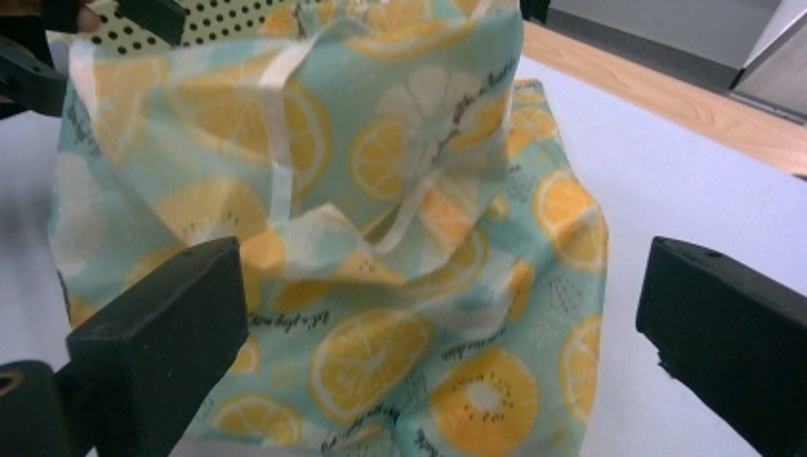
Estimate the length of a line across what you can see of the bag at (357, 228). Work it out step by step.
Real size ≈ 22.3 cm
Edge pixels: (50, 228), (606, 228)
Size in the image = 606 - 50 = 556 px
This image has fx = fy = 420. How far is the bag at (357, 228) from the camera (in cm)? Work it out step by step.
Depth = focal length · real size / size in the image = 420 · 22.3 / 556 = 16.8 cm
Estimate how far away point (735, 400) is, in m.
0.071
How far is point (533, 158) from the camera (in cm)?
20.5
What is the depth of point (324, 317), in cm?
16.9
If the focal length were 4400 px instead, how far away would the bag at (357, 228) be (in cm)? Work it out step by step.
Depth = focal length · real size / size in the image = 4400 · 22.3 / 556 = 176.5 cm
